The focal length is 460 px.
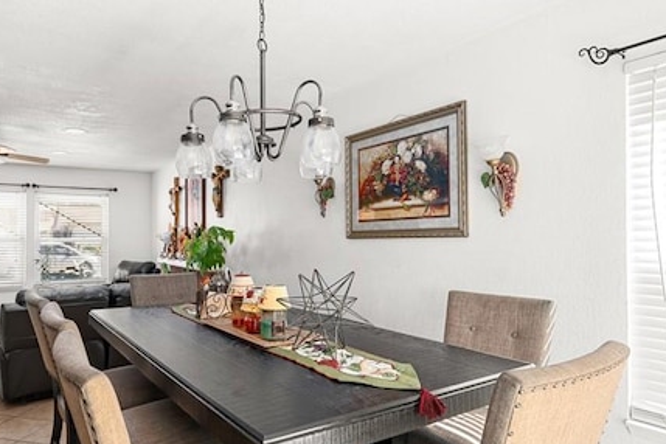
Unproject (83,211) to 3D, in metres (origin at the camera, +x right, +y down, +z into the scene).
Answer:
(-3.82, -0.16, 6.58)

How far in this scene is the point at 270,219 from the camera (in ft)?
13.8

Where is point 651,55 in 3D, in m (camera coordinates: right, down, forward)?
(1.21, -0.64, 1.99)

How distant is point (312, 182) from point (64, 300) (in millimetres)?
2154

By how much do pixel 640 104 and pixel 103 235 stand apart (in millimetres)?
6773

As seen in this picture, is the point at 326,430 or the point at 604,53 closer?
the point at 326,430

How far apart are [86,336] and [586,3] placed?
3773 mm

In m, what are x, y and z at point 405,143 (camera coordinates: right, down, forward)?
(0.43, -0.48, 2.93)

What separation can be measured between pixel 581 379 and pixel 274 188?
335 cm

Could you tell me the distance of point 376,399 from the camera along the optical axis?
46.1 inches

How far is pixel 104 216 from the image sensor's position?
6.77 meters

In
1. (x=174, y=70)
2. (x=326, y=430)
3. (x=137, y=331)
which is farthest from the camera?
(x=174, y=70)

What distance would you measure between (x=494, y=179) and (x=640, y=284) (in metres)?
0.76

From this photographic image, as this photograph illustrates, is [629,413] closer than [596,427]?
No

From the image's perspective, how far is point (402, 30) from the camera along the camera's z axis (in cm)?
247

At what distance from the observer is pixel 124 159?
5.86 meters

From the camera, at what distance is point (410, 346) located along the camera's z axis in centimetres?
181

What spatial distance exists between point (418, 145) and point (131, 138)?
326 centimetres

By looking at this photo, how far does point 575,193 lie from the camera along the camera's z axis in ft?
7.14

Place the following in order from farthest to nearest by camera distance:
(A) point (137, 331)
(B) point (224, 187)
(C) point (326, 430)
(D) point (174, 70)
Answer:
1. (B) point (224, 187)
2. (D) point (174, 70)
3. (A) point (137, 331)
4. (C) point (326, 430)

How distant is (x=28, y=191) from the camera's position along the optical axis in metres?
6.06

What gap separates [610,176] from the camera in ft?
6.79

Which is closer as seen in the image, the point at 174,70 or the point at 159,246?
the point at 174,70
